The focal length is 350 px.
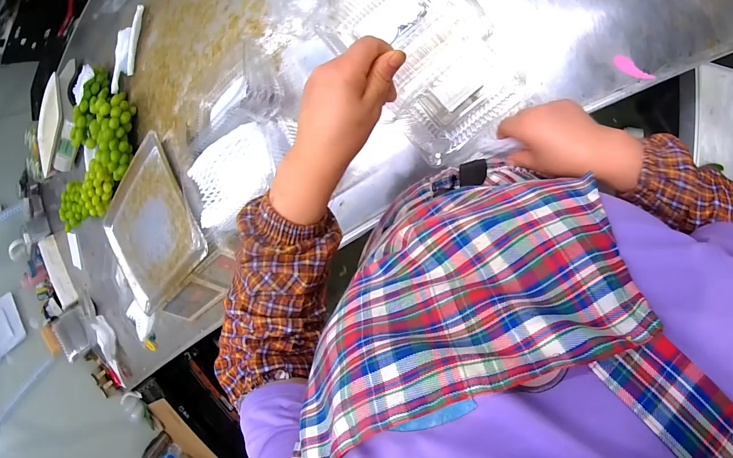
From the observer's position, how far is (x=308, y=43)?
49.8cm

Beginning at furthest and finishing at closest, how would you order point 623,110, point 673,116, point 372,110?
point 623,110 → point 673,116 → point 372,110

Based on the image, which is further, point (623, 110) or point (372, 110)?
point (623, 110)

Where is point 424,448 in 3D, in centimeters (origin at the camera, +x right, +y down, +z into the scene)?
(2.4, 11.3, 15.2)

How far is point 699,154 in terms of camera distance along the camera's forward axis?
630 millimetres

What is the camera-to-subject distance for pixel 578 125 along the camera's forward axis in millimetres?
272

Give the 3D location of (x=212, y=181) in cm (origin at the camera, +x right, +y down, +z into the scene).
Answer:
(-23.3, -7.1, 48.1)

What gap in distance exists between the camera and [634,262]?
14.7 cm

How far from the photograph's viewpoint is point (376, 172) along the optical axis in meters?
0.51

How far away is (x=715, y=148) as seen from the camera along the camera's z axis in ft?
2.05

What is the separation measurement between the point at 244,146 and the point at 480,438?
1.439 feet

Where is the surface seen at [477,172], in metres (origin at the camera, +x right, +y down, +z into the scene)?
(0.121, -0.064, 0.368)

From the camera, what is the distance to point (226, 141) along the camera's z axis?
0.45m

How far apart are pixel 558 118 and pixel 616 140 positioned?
61 mm

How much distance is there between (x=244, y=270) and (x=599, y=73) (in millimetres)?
486

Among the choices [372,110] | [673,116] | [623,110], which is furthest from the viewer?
[623,110]

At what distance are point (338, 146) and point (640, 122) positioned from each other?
110.5 centimetres

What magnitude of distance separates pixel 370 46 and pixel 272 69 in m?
0.32

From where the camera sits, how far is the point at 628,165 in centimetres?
24.2

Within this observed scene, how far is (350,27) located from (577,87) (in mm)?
332

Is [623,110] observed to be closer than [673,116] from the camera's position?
No

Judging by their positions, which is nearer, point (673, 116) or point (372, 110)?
point (372, 110)

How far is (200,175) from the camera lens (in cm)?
47.4
